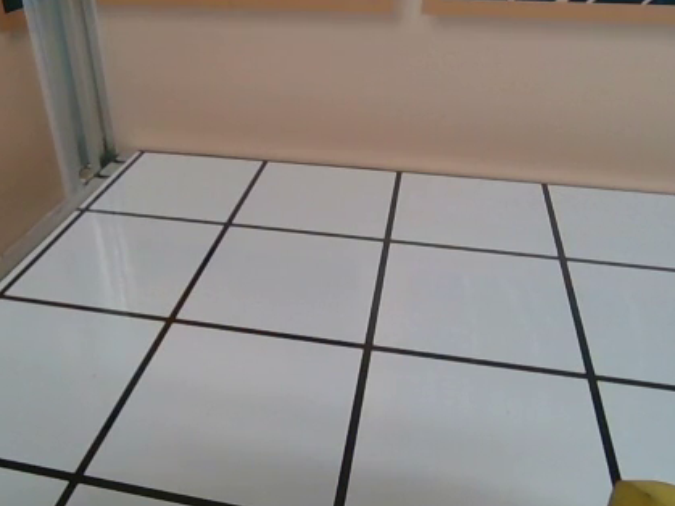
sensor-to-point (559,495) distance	0.24 m
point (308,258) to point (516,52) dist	0.22 m
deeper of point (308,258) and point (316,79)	point (316,79)
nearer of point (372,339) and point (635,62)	point (372,339)
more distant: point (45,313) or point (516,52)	point (516,52)
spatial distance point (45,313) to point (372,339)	0.17 m
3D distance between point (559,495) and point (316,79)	0.35 m
